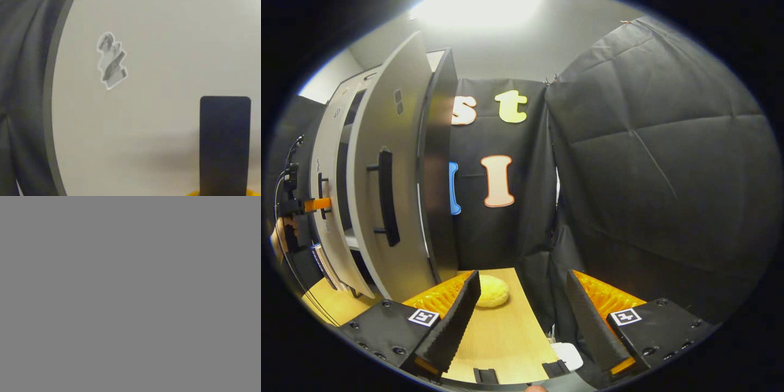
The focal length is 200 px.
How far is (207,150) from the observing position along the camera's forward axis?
0.340 ft

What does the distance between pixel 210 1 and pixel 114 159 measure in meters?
0.195

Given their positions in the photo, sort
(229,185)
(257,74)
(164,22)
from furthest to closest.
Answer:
(164,22)
(257,74)
(229,185)

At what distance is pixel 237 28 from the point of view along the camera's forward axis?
0.145 meters

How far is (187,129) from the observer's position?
0.158 m

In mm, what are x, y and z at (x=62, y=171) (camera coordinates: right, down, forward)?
(-90, 93, 210)

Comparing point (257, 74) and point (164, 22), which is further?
point (164, 22)

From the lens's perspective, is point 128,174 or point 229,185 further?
point 128,174

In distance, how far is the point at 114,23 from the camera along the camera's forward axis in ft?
0.625

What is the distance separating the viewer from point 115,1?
193 millimetres

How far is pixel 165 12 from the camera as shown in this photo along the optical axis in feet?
0.561

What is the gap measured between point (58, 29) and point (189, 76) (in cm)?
17.2

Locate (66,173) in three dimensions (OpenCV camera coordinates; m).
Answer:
(-0.086, 0.095, 0.209)

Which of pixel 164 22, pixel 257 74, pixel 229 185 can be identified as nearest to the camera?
pixel 229 185

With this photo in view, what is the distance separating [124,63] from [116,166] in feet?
0.363

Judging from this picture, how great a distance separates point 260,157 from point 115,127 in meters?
0.135

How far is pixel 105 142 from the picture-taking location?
0.614ft

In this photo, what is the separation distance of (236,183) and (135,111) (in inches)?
4.27

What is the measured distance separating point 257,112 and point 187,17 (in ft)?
0.387

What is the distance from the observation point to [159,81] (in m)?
0.169

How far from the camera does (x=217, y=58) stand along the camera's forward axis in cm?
15.1

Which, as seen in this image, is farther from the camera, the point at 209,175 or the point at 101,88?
the point at 101,88

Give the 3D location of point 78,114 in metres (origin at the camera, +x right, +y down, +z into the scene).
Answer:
(-0.056, 0.018, 0.200)
